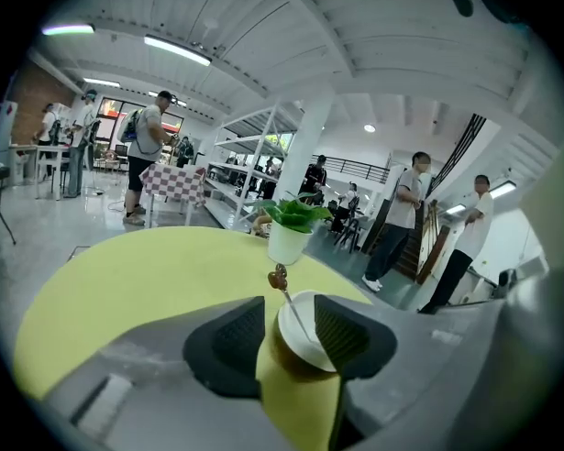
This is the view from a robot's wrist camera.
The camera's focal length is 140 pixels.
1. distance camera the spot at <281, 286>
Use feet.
0.4
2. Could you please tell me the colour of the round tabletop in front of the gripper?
The round tabletop is yellow-green.
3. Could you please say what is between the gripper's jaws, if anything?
There is a white cup-like container with a thin stick-like item in it between the gripper's jaws.
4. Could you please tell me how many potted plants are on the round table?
There is one potted plant on the round table.
